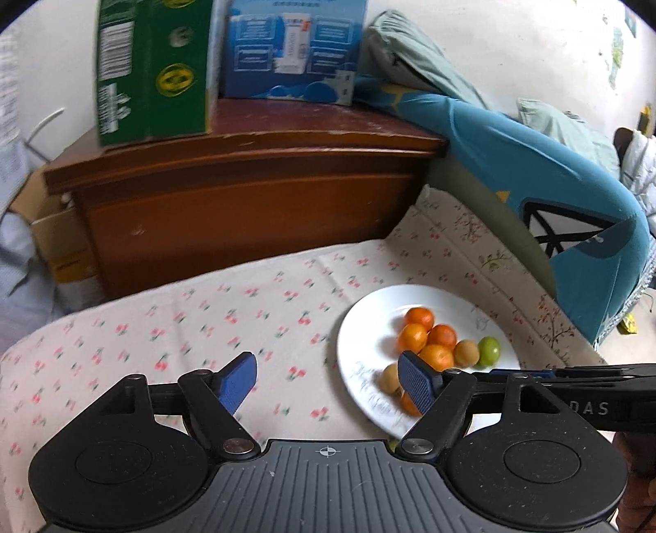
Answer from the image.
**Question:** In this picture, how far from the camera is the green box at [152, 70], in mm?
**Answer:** Approx. 187 millimeters

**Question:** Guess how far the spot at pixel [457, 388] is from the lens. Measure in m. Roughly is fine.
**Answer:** Approx. 0.09 meters

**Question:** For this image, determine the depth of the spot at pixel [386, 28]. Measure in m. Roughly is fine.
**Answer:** Approx. 0.48 meters

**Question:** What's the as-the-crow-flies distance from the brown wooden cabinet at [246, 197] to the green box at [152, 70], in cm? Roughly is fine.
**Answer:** Approx. 18 centimeters

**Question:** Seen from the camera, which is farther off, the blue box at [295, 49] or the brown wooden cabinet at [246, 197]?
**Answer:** The blue box

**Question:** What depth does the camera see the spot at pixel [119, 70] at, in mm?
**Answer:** Approx. 173 millimeters

